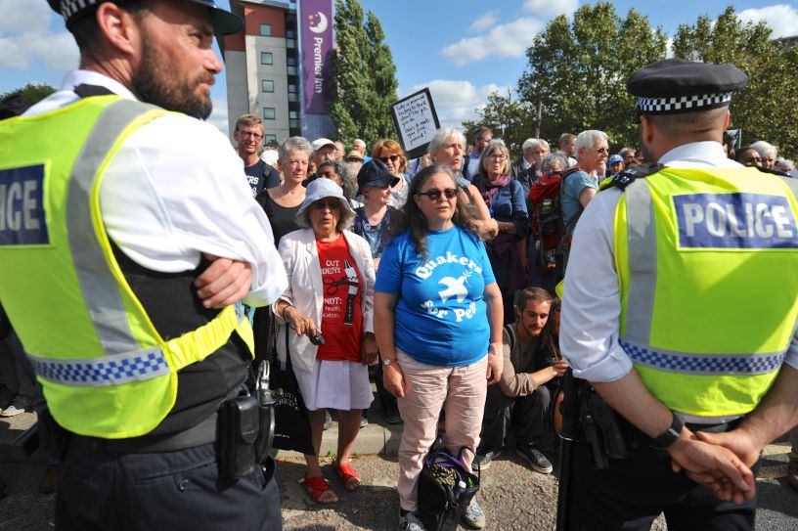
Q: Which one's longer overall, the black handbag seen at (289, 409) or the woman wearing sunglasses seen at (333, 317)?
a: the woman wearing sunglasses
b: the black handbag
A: a
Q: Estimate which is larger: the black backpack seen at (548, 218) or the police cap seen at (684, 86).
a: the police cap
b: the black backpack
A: b
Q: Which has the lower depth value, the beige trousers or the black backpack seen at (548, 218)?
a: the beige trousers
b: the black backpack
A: a
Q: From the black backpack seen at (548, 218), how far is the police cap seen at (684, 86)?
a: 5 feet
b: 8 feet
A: b
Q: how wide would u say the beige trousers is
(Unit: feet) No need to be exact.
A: 1 foot
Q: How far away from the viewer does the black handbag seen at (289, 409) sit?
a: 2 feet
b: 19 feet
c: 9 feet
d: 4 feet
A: c
